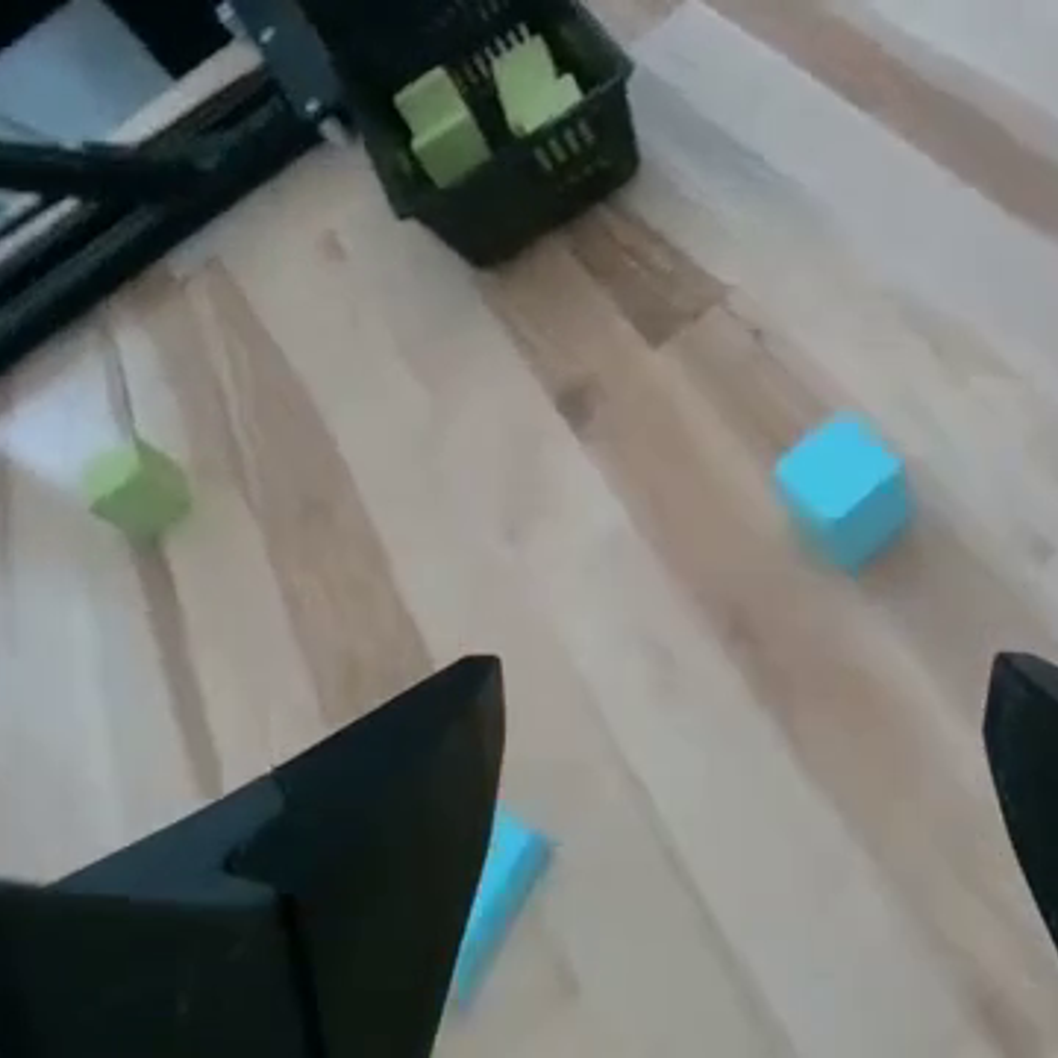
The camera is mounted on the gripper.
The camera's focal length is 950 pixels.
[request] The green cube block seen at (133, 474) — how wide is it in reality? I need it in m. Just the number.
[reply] 0.043
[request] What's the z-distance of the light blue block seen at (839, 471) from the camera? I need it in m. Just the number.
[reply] 0.281
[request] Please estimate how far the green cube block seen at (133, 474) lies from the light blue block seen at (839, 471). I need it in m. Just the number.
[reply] 0.306
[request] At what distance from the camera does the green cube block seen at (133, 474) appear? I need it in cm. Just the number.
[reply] 40.6
